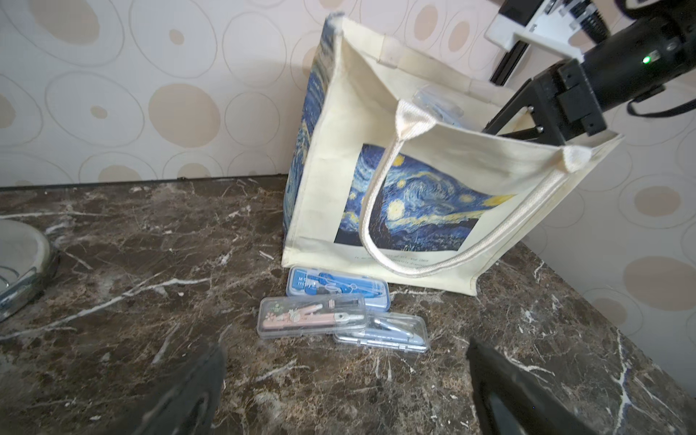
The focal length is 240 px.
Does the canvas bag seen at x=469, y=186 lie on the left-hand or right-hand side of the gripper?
right

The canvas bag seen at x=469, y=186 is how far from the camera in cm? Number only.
29.3

